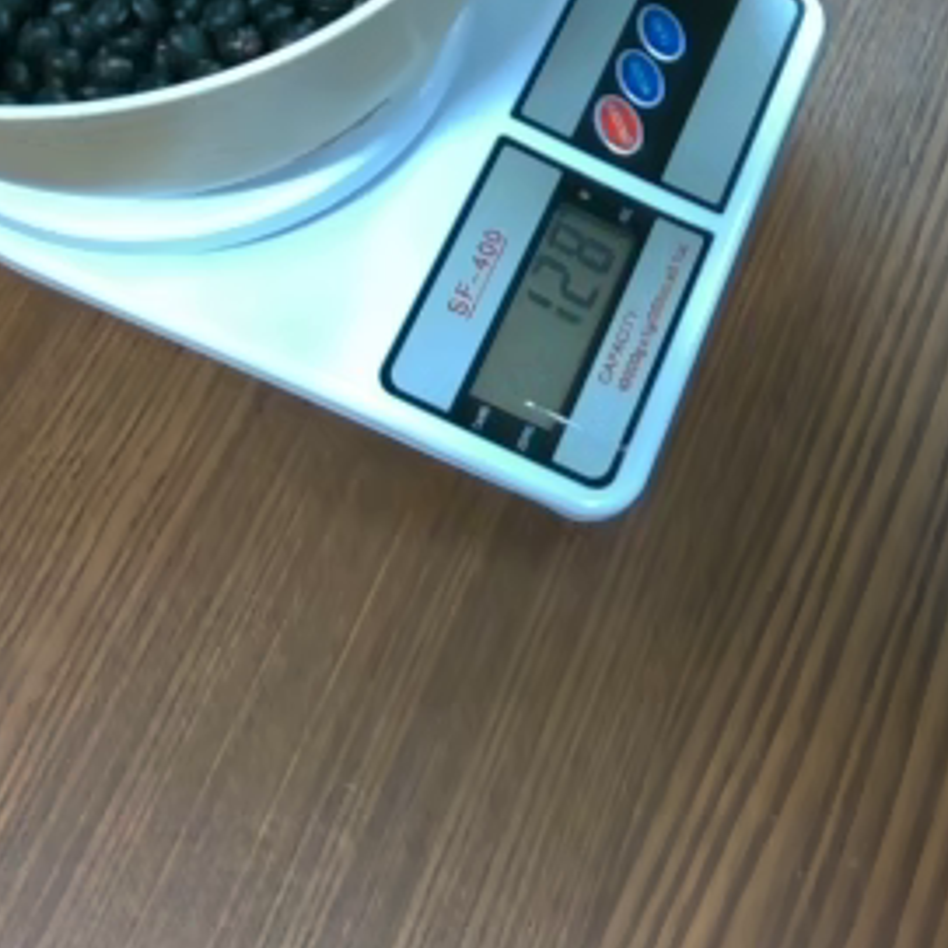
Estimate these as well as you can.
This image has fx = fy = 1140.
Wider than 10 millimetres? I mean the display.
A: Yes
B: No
A: Yes
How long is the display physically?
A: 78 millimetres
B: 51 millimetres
B: 51 millimetres
